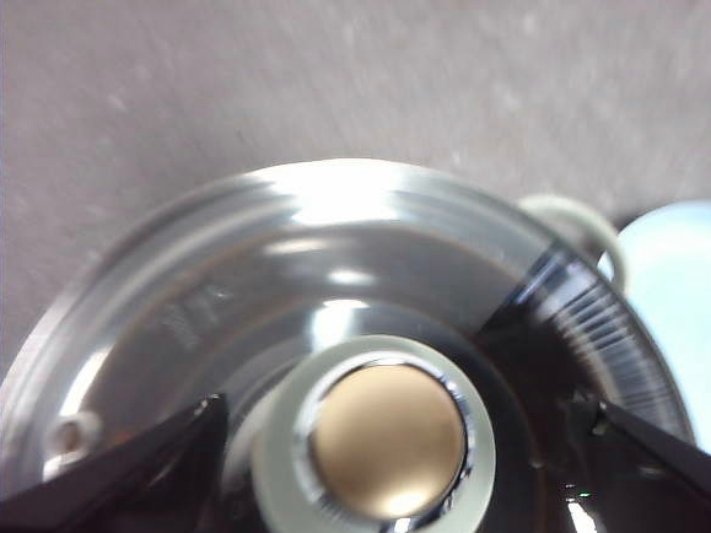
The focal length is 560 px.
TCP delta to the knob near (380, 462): 0.2 in left / 0.5 in down / 0.2 in forward.
